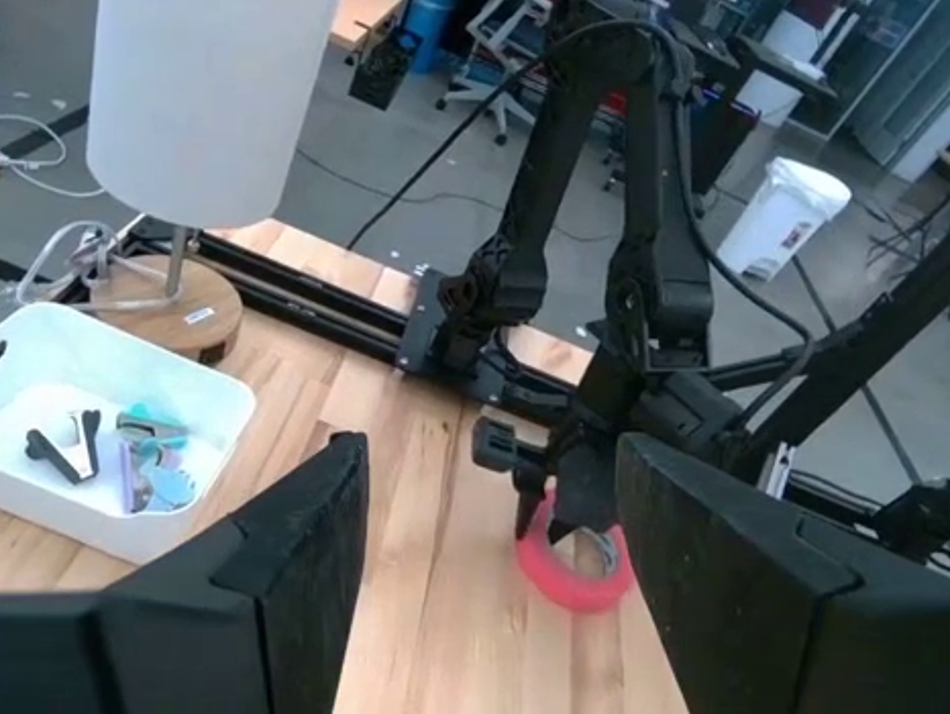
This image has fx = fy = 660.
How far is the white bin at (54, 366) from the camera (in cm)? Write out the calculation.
Real span ≈ 15.4 cm
Opposite edges: (32, 521), (113, 330)
Apparent span = √((113 − 32)² + (521 − 330)²) = 207 px
Distance from the camera = focal length × real span ÷ apparent span = 660 × 15.4 ÷ 207 = 49.1 cm
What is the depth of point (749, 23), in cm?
373.2
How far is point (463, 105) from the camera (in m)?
4.089
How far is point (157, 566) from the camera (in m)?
0.063
